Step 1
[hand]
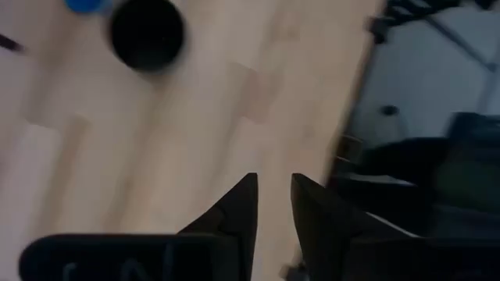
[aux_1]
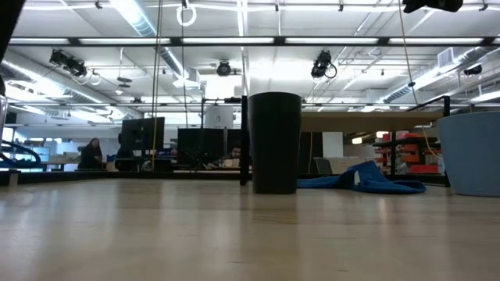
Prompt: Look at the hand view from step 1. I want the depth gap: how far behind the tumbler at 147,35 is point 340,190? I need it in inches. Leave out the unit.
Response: 10.6

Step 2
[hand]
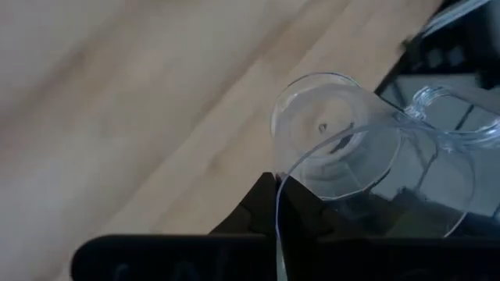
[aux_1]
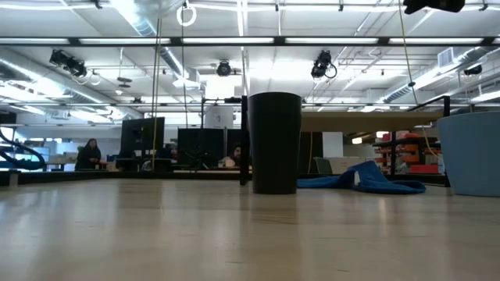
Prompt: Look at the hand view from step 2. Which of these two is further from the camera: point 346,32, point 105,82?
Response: point 346,32

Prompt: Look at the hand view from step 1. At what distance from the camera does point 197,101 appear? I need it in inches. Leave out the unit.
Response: 15.4

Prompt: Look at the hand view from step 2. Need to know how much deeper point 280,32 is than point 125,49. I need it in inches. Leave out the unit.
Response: 3.1

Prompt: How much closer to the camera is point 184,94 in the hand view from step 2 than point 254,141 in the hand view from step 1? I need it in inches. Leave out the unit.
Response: 5.2

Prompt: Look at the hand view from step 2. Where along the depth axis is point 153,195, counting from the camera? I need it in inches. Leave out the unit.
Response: 12.2

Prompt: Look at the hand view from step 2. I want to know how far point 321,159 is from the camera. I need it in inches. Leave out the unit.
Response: 6.9

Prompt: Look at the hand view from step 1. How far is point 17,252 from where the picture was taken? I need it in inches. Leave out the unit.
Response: 13.1

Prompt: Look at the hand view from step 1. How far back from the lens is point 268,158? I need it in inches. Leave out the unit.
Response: 17.7

